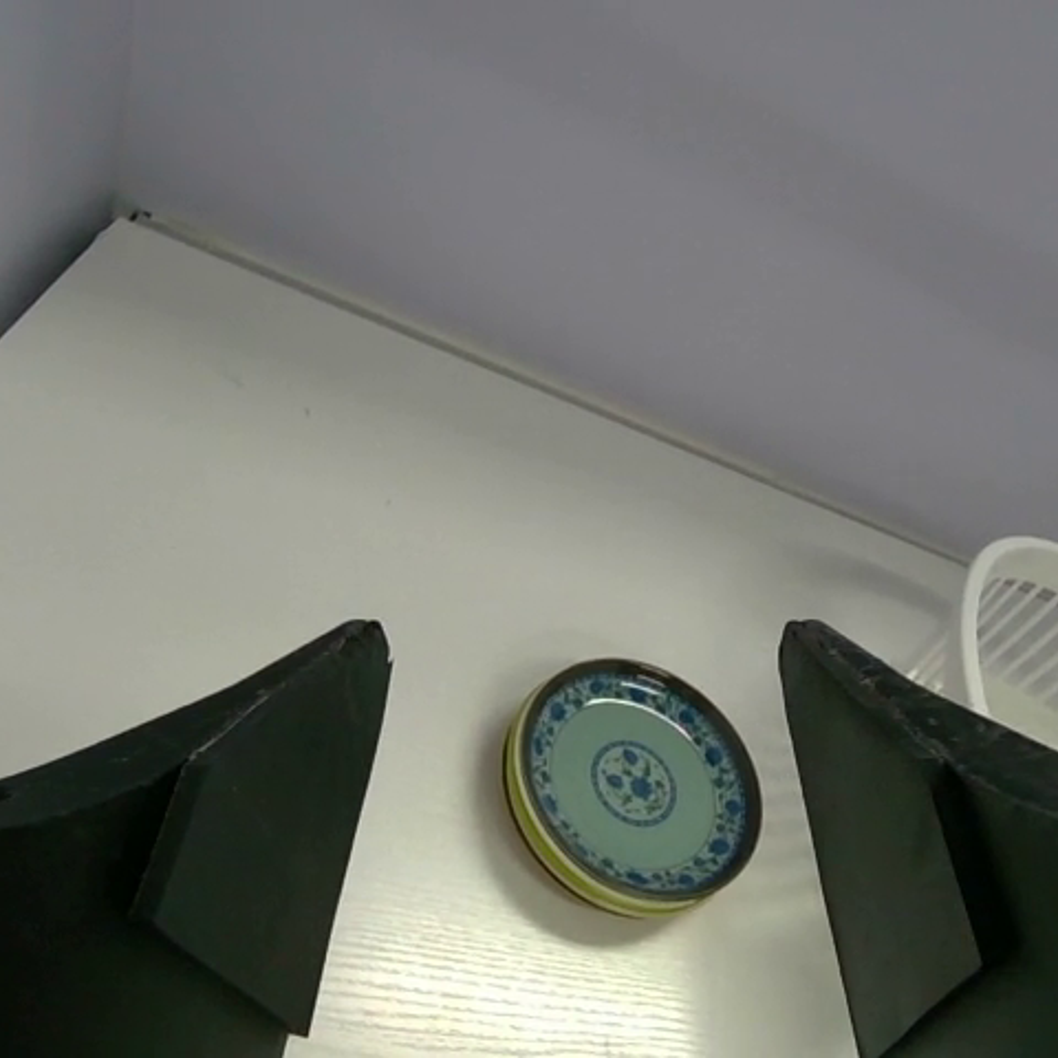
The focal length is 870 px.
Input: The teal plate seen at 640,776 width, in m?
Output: roughly 0.15m
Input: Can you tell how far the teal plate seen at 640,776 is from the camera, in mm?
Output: It's roughly 510mm from the lens.
